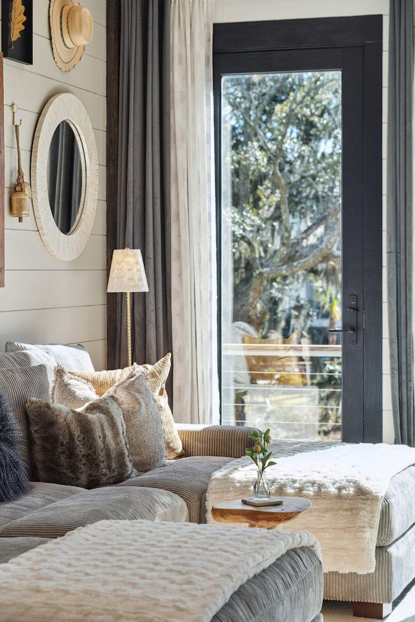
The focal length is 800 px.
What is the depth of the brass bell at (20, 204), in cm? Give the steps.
Opposite edges: (22, 183), (22, 221)
True span ≈ 17.8 cm
Span in pixels = 221 − 183 = 38 px
Distance = focal length × true span ÷ span in pixels = 800 × 17.8 ÷ 38 = 374.7 cm
